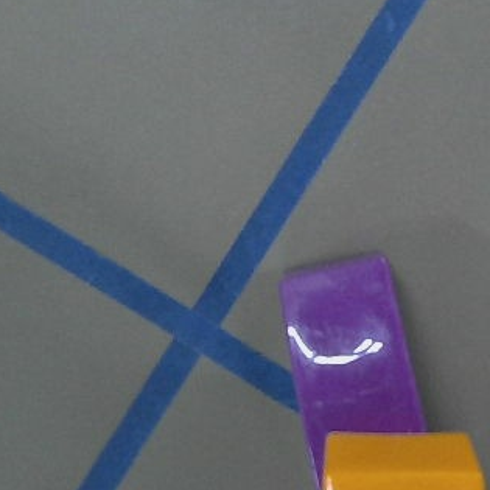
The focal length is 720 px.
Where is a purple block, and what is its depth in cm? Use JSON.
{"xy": [352, 372], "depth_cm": 19.1}
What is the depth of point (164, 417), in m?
0.219
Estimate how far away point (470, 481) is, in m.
0.135
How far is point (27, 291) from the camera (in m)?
0.218
